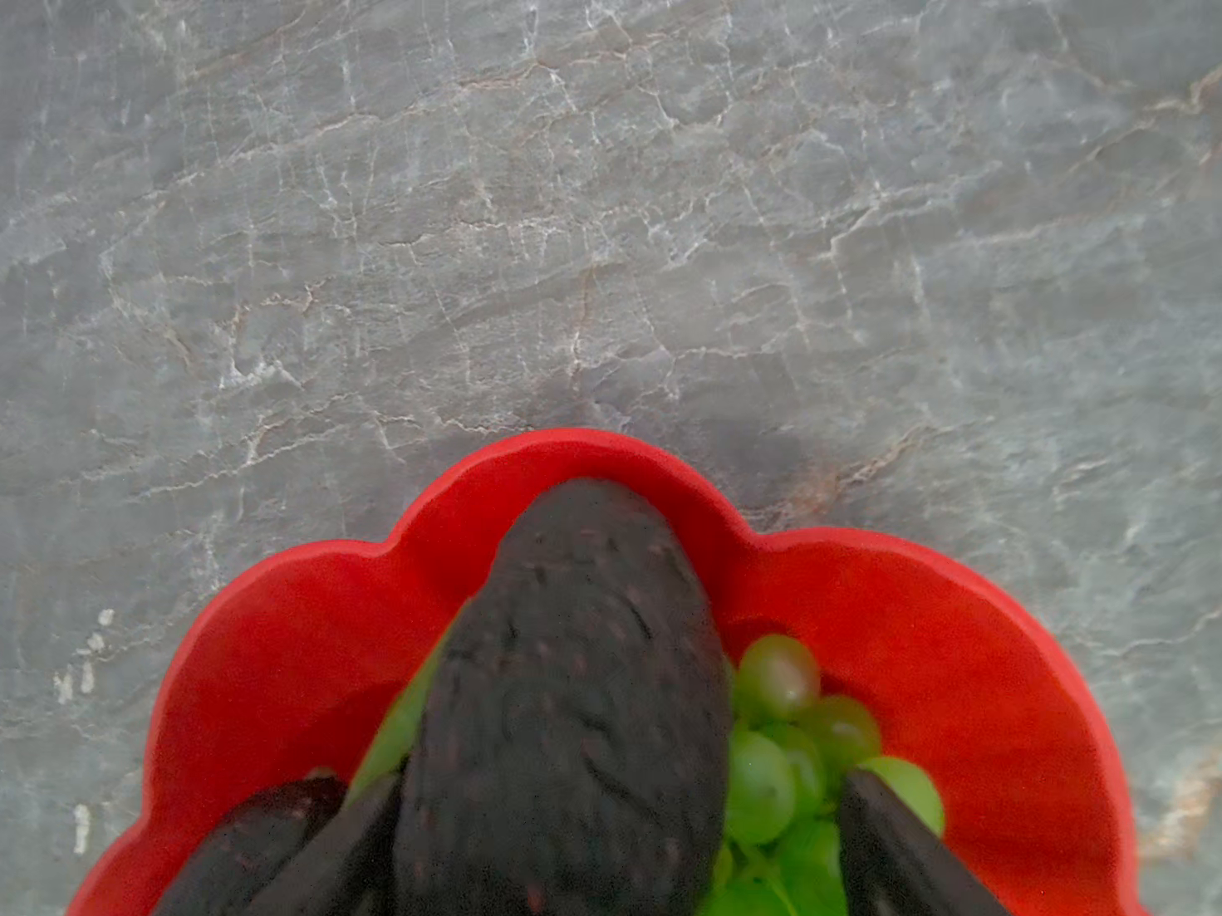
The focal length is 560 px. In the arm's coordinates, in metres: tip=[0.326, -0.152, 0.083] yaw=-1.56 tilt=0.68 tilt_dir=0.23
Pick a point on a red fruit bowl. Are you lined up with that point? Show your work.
Red fruit bowl: pixel (304, 649)
Going straight down, the gripper lands at: (603, 815)
Gap right in the image ≈ -0.091 m
Gap up in the image ≈ 0.023 m
Image right, in the arm's axes = (cos(yaw), sin(yaw)) = (cos(-1.56), sin(-1.56)) = (0.011, -1.000)
Image up, in the arm's axes = (-sin(yaw), cos(yaw)) = (1.000, 0.011)
Move = gap right × image right + gap up × image up = -0.091 × (0.011, -1.000) + 0.023 × (1.000, 0.011) = (0.022, 0.091) m
Target = tip + move = (0.326, -0.152) + (0.022, 0.091) = (0.348, -0.061) m
Distance to move = √(0.022² + 0.091²) = 0.094 m
Lined up (within 0.02 m)? 0.094 ≥ 0.02, so no
